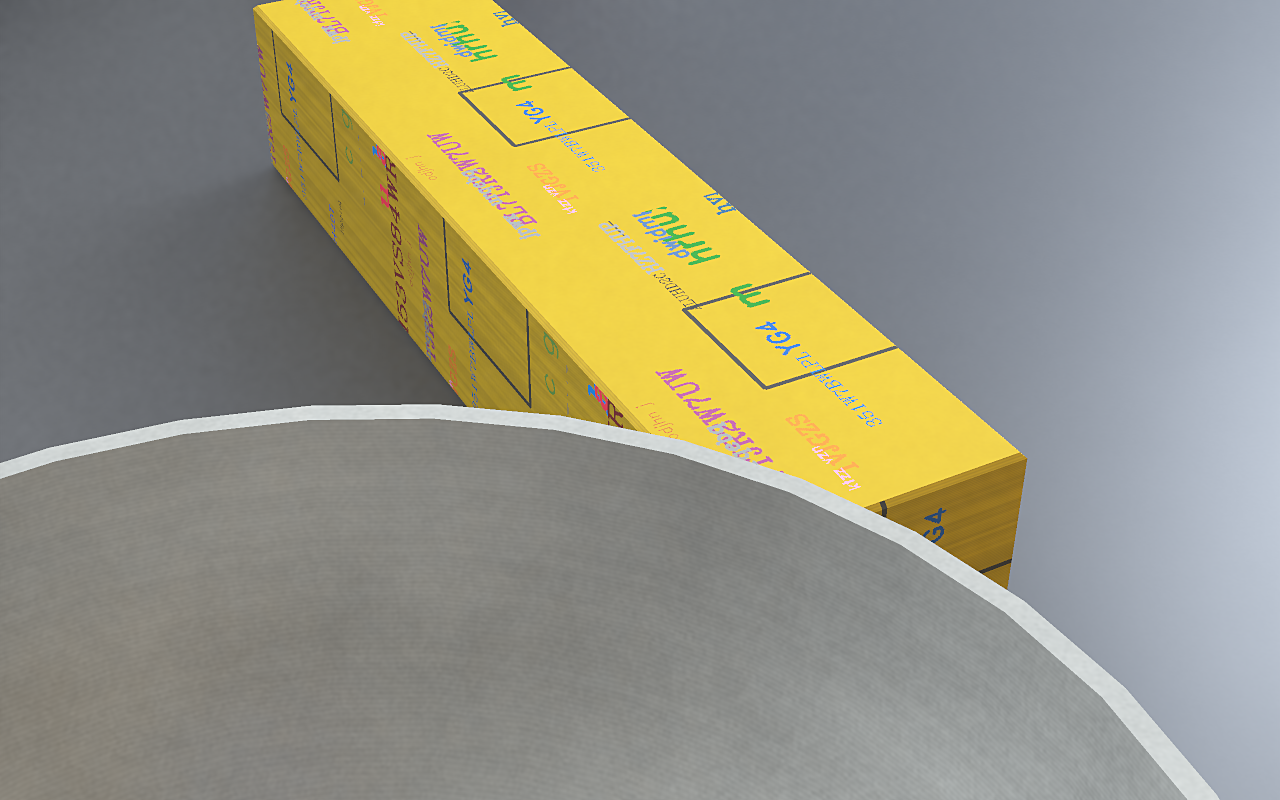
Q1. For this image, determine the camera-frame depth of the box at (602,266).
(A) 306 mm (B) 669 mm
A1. A

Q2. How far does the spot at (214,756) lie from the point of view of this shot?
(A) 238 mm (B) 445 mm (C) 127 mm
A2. A

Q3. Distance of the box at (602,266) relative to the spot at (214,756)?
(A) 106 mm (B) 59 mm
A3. A

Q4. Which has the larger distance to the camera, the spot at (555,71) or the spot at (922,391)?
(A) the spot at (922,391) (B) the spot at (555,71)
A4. B

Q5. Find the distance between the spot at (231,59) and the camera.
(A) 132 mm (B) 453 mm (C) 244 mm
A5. B

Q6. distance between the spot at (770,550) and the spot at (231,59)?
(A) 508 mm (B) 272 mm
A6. B

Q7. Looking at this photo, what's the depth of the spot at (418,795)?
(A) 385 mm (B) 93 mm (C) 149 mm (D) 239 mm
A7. D

